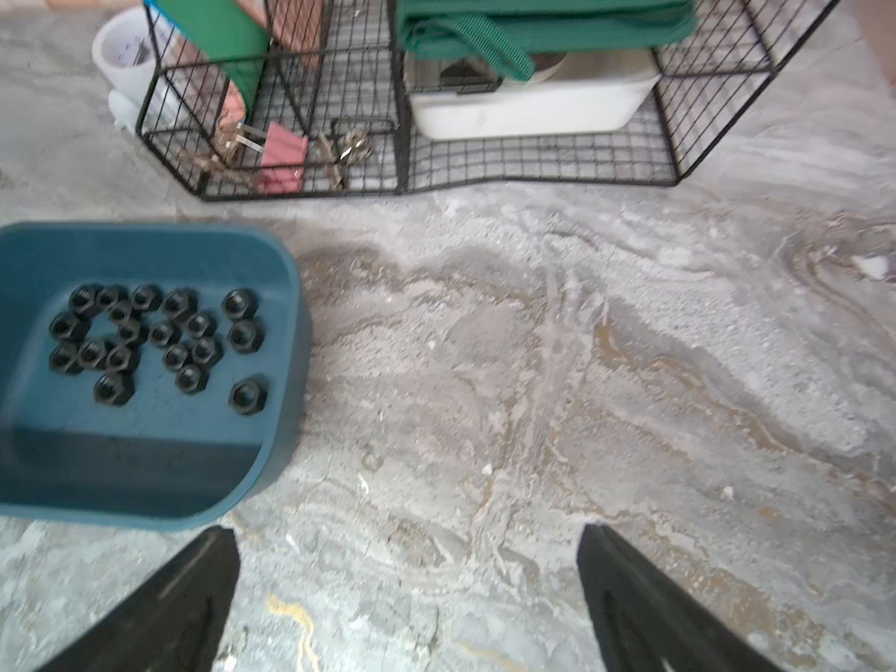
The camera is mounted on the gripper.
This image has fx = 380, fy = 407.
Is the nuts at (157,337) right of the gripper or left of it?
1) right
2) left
2) left
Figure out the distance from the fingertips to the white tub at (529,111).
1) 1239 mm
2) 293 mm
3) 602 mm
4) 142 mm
2) 293 mm
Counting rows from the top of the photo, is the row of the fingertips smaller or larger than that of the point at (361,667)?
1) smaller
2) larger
1) smaller
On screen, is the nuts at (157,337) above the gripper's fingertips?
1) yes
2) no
1) yes
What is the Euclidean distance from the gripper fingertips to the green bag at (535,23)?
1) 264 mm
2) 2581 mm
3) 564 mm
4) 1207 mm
1) 264 mm
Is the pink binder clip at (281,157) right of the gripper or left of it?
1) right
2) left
2) left
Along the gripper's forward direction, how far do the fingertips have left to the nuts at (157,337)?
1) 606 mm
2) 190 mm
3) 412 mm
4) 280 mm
2) 190 mm
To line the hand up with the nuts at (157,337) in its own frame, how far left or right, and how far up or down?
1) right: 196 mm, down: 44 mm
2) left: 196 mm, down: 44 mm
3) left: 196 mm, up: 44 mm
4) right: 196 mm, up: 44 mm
2) left: 196 mm, down: 44 mm
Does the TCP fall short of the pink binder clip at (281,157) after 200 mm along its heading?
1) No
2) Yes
2) Yes
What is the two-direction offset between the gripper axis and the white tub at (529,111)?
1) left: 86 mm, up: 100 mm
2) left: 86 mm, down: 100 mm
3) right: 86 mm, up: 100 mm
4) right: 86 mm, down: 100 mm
3) right: 86 mm, up: 100 mm
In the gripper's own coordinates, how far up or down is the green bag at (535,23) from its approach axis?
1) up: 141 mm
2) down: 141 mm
1) up: 141 mm
